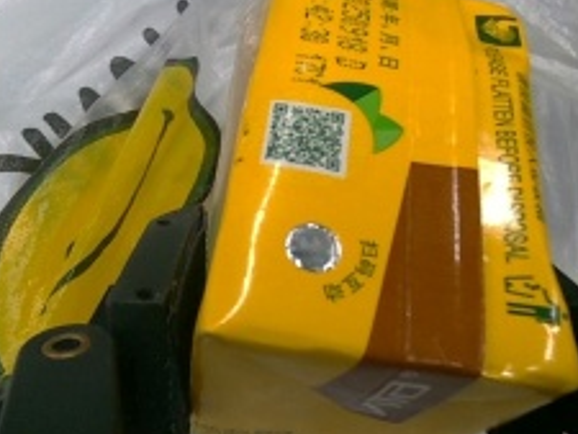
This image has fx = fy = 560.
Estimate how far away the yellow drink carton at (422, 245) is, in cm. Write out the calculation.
Actual size: about 4.3 cm
Opposite edges: (222, 206), (552, 271)
Apparent size = sqrt((552 - 222)^2 + (271 - 206)^2) = 336 px
Distance = focal length * actual size / apparent size = 560 * 4.3 / 336 = 7.2 cm
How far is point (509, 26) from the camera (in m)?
0.09
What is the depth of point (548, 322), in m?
0.07
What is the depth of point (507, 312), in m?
0.07
